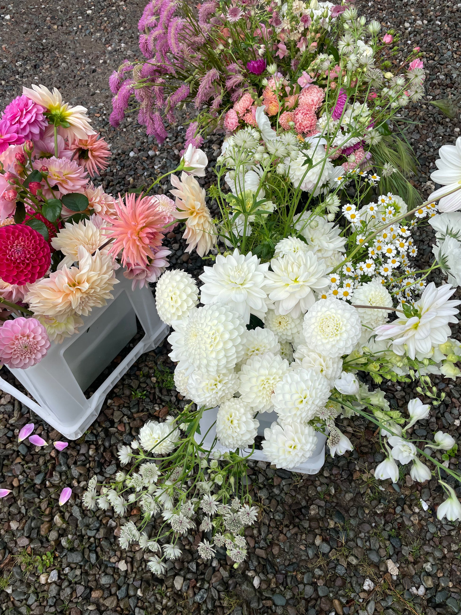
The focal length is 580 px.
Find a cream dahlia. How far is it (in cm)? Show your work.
Position in the image: (332, 327)
Endpoints: (308, 310), (355, 343)
Size in pixels = √((355 - 308)² + (343 - 310)²) = 57 px
True size ≈ 8.6 cm
Distance from the camera = focal length · true size / size in pixels = 580 · 8.6 / 57 = 87.5 cm
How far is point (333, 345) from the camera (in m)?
0.869
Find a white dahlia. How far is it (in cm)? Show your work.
Position in the image: (208, 340)
Endpoints: (169, 357), (244, 324)
Size in pixels = √((244 - 169)² + (357 - 324)²) = 82 px
True size ≈ 12.1 cm
Distance from the camera = focal length · true size / size in pixels = 580 · 12.1 / 82 = 85.6 cm
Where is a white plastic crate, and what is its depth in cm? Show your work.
Position in the image: (259, 453)
Endpoints: (200, 426), (324, 458)
Size in pixels = √((324 - 200)² + (458 - 426)²) = 128 px
True size ≈ 27.2 cm
Distance from the camera = focal length · true size / size in pixels = 580 · 27.2 / 128 = 123.2 cm
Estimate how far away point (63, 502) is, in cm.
128.2
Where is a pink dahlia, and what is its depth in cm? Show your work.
Position in the image: (135, 229)
Endpoints: (131, 264), (141, 194)
Size in pixels = √((141 - 131)² + (264 - 194)²) = 71 px
True size ≈ 12.8 cm
Distance from the camera = focal length · true size / size in pixels = 580 · 12.8 / 71 = 104.6 cm
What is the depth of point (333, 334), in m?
0.865
